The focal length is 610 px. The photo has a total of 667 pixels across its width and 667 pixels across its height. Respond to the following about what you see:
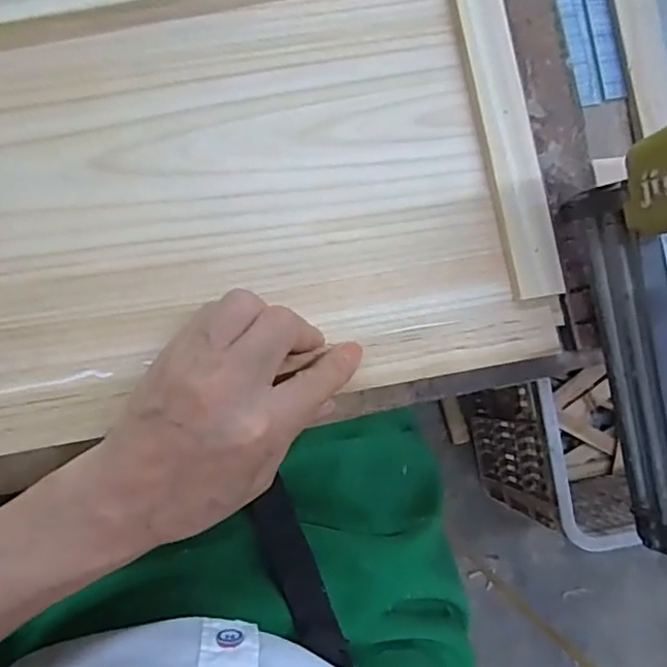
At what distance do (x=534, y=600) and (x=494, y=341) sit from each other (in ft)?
2.871

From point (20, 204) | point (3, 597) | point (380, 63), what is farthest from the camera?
point (380, 63)

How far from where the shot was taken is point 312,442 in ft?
1.261

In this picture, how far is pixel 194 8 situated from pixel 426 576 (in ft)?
1.176

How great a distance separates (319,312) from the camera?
0.333 meters

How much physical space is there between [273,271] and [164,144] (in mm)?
87

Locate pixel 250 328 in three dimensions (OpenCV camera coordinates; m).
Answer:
(-0.036, -0.001, 0.269)

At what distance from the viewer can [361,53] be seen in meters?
0.349

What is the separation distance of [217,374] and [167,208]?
0.115m

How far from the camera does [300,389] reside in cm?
27.7

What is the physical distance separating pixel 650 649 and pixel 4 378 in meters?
1.212

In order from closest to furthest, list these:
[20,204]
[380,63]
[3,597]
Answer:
[3,597]
[20,204]
[380,63]

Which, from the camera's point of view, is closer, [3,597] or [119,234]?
[3,597]

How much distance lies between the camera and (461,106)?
351 millimetres

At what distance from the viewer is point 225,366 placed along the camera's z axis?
25.9cm

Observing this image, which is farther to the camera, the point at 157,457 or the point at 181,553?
the point at 181,553

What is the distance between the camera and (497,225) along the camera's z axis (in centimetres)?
34.5

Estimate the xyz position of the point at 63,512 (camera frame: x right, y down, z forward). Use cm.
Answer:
(-11.6, 7.8, 26.0)

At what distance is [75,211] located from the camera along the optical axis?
319 millimetres

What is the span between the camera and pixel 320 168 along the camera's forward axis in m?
0.335

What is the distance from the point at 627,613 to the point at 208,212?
1.080 metres

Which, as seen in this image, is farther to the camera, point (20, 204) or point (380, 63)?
point (380, 63)

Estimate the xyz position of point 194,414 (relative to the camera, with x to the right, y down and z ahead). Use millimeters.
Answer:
(-57, 35, 251)
